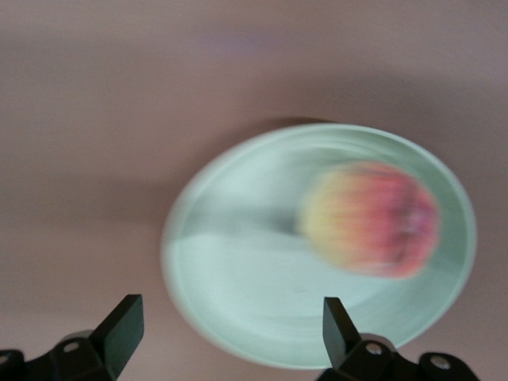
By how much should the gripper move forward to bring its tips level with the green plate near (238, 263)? ~9.1 centimetres.
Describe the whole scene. A round, pale green-blue plate sits on a plain pinkish-brown surface, with a red and yellow fruit-like object on it. Two black gripper fingers show at the bottom of the picture. The plate and the object on it look blurry.
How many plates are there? One plate.
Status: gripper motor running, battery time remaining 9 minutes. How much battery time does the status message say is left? 9 minutes.
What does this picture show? It shows a blurry red and yellow round object on a pale green-blue plate, with two black gripper fingers in front.
